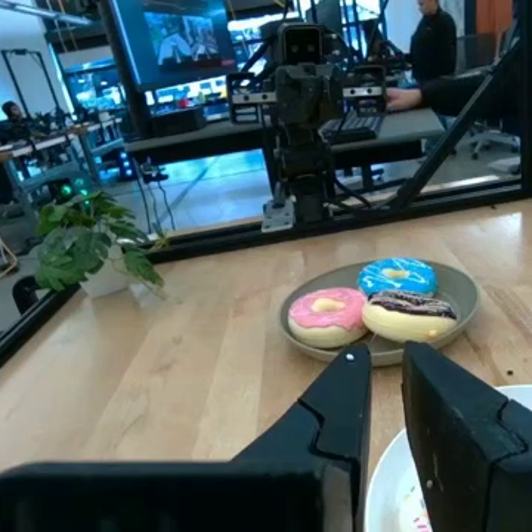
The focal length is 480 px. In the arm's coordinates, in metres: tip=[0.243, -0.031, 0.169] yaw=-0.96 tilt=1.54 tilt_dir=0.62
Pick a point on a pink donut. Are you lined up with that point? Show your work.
Pink donut: at (324, 319)
Where the gripper would land, going straight down: below the image
Offset right in the image ≈ -0.046 m
Offset up in the image ≈ 0.301 m
Image right, in the arm's axes = (cos(yaw), sin(yaw)) = (cos(-0.96), sin(-0.96)) = (0.574, -0.819)
Image up, in the arm's axes = (-sin(yaw), cos(yaw)) = (0.819, 0.574)
Move = offset right · image right + offset up · image up = -0.046 · (0.574, -0.819) + 0.301 · (0.819, 0.574) = (0.220, 0.210) m
Target = tip + move = (0.243, -0.031) + (0.220, 0.210) = (0.463, 0.179) m
Distance to move = √(0.220² + 0.210²) = 0.304 m
Lined up (within 0.02 m)? 0.304 ≥ 0.02, so no
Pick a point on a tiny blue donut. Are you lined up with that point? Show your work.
Tiny blue donut: at (393, 274)
Where the gripper would land, going straight down: below the image
Offset right in the image ≈ 0.028 m
Offset up in the image ≈ 0.376 m
Image right, in the arm's axes = (cos(yaw), sin(yaw)) = (cos(-0.96), sin(-0.96)) = (0.574, -0.819)
Image up, in the arm's axes = (-sin(yaw), cos(yaw)) = (0.819, 0.574)
Move = offset right · image right + offset up · image up = 0.028 · (0.574, -0.819) + 0.376 · (0.819, 0.574) = (0.324, 0.193) m
Target = tip + move = (0.243, -0.031) + (0.324, 0.193) = (0.567, 0.162) m
Distance to move = √(0.324² + 0.193²) = 0.377 m
Lined up (within 0.02 m)? 0.377 ≥ 0.02, so no
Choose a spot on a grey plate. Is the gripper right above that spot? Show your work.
Grey plate: at (383, 355)
Where the gripper would land, going straight down: below the image
Offset right in the image ≈ 0.004 m
Offset up in the image ≈ 0.246 m
Image right, in the arm's axes = (cos(yaw), sin(yaw)) = (cos(-0.96), sin(-0.96)) = (0.574, -0.819)
Image up, in the arm's axes = (-sin(yaw), cos(yaw)) = (0.819, 0.574)
Move = offset right · image right + offset up · image up = 0.004 · (0.574, -0.819) + 0.246 · (0.819, 0.574) = (0.204, 0.138) m
Target = tip + move = (0.243, -0.031) + (0.204, 0.138) = (0.447, 0.107) m
Distance to move = √(0.204² + 0.138²) = 0.246 m
Lined up (within 0.02 m)? 0.246 ≥ 0.02, so no
